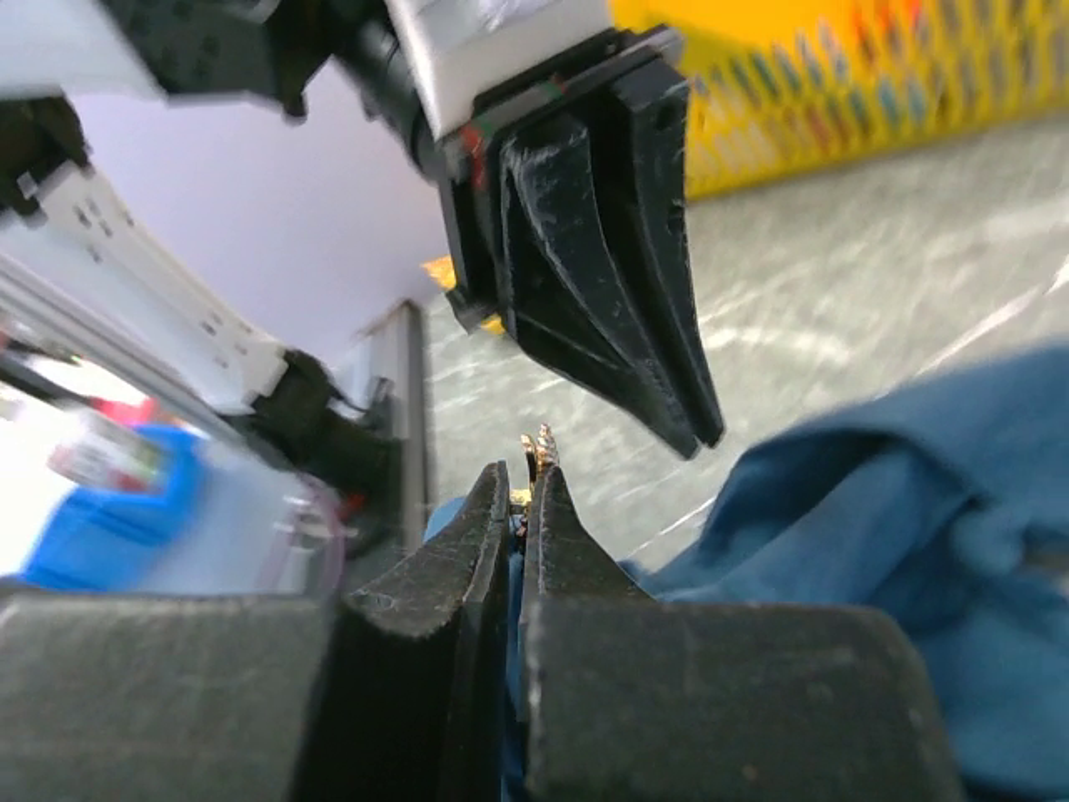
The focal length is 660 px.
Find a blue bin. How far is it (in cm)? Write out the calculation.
Pixel: (106, 535)
Edge pixels: (88, 488), (160, 553)
Size in the image = √((160 - 88)² + (553 - 488)²) = 97 px
Real size ≈ 12.1 cm
Depth = focal length · real size / size in the image = 660 · 12.1 / 97 = 82.3 cm
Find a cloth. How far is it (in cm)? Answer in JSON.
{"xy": [914, 502], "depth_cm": 24.7}
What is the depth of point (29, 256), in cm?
40.8
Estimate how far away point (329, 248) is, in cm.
79.6
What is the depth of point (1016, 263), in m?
0.34
